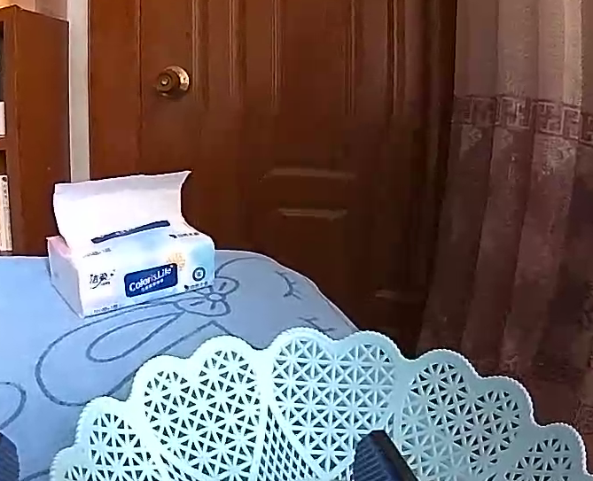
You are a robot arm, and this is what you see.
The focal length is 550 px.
How far off is the pale green lattice basket at (188, 428) from whoever took this picture, in cm? Round it. Spell it out.
twenty-four centimetres
Which is nearer to the camera, would you say: the spot at pixel (410, 282) or the spot at pixel (355, 395)?
the spot at pixel (355, 395)
What's the distance from my viewpoint to the spot at pixel (159, 347), in cm? Round it. Spell it out.
thirty-six centimetres
the spot at pixel (401, 427) further than 43 centimetres from cam
Write 1 for yes and 0 for no.
0
